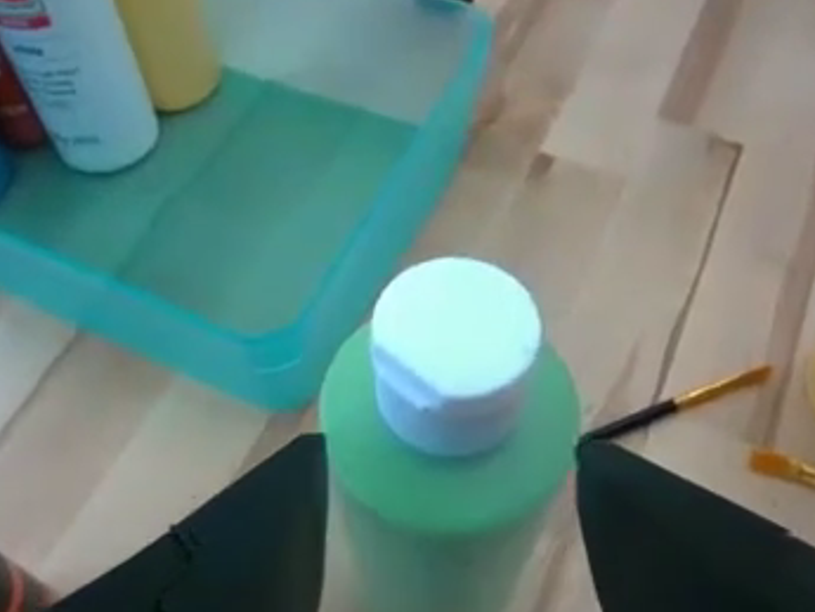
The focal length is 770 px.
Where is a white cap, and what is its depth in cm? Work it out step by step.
Location: (454, 346)
Edges: (417, 451), (481, 260)
Size in the image = sqrt((481 - 417)^2 + (451 - 260)^2) = 201 px
Real size ≈ 3.3 cm
Distance = focal length * real size / size in the image = 770 * 3.3 / 201 = 12.6 cm
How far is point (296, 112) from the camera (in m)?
0.38
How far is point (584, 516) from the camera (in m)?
0.10
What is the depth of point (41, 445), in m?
0.29
